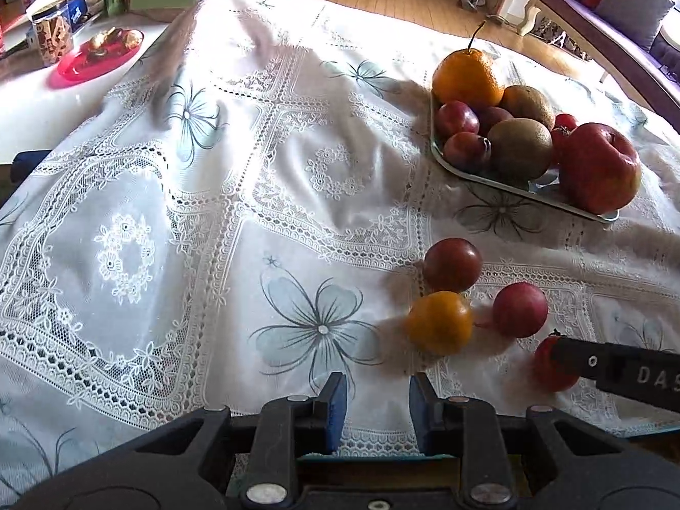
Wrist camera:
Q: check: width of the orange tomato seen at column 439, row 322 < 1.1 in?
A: No
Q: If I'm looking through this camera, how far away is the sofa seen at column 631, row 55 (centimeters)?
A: Approximately 105.1 cm
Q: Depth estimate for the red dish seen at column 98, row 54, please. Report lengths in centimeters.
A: Approximately 44.0 cm
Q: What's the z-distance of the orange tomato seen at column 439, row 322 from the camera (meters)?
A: Approximately 0.211 m
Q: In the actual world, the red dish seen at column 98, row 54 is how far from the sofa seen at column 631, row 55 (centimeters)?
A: Approximately 171.2 cm
